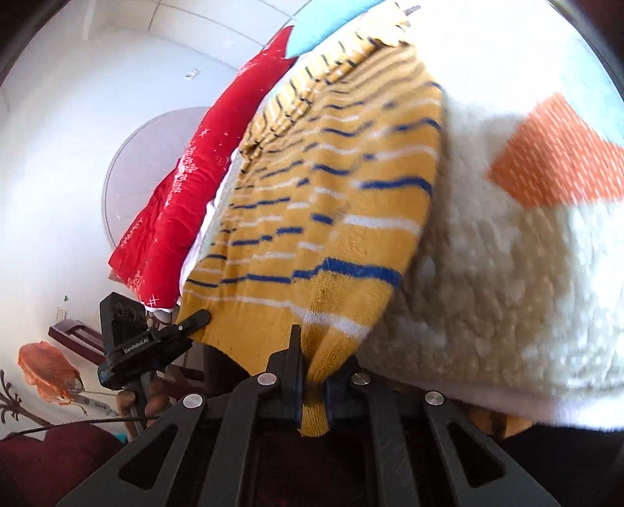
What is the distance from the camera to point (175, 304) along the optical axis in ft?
2.097

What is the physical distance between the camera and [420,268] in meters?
0.105

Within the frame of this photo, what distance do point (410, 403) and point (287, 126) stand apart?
1.210 ft

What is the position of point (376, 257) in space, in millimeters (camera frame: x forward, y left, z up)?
(100, -29, 5)

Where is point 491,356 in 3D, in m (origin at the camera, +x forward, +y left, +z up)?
(0.069, -0.072, -0.034)

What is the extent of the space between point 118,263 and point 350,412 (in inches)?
43.78

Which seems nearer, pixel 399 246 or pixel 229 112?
pixel 399 246

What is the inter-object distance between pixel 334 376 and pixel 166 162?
5.710ft

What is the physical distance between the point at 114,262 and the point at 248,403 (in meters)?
1.115

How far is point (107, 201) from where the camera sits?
104.3 centimetres

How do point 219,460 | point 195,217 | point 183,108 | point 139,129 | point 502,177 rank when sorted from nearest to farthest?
point 219,460
point 502,177
point 195,217
point 139,129
point 183,108

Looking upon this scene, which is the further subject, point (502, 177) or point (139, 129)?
point (139, 129)

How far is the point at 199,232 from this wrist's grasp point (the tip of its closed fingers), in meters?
0.629

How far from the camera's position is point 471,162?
3.48 inches

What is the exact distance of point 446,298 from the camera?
92 mm

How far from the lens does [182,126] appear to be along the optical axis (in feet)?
4.596

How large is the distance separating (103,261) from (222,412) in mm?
1483

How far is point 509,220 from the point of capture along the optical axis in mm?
70

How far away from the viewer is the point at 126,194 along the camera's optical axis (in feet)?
3.694

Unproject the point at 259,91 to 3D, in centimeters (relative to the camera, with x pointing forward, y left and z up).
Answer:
(68.9, 17.7, 65.0)

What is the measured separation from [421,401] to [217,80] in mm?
2561

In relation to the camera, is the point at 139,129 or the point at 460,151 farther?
the point at 139,129

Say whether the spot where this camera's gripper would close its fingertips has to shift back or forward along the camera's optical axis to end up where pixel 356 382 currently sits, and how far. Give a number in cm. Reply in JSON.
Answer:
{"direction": "back", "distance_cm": 5.2}

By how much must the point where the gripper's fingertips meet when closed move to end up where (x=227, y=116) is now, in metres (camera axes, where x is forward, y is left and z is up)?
(0.514, 0.269, 0.540)

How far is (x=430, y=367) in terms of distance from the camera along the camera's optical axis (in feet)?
0.303

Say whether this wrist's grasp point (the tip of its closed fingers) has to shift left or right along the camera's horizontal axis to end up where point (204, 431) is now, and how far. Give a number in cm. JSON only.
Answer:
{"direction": "left", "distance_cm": 3.5}

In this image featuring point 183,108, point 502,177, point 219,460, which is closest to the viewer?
point 219,460
